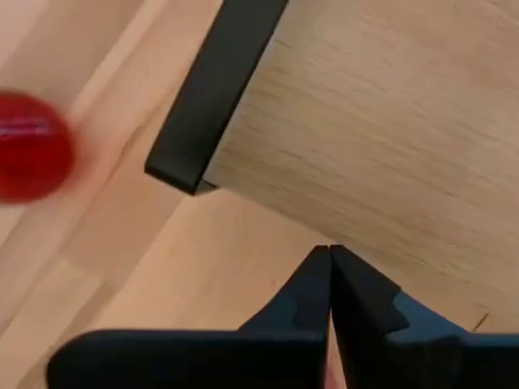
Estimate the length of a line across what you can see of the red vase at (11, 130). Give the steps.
True size ≈ 6.7 cm
Edges: (11, 91), (11, 203)
Apparent size = 203 − 91 = 112 px
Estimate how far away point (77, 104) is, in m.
0.231
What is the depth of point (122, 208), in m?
0.237
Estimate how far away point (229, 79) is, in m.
0.094
